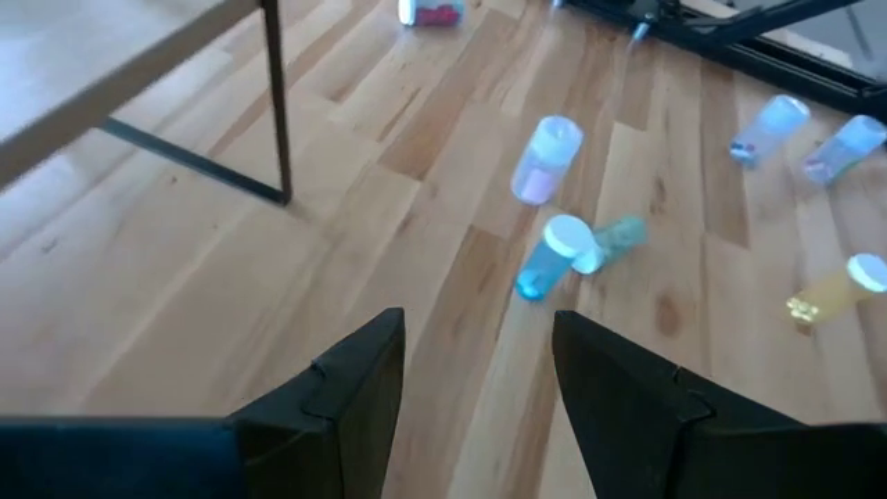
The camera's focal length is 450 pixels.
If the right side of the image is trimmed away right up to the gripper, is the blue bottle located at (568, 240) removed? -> Yes
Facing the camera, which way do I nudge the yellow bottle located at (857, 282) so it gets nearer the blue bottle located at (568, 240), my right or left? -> Right
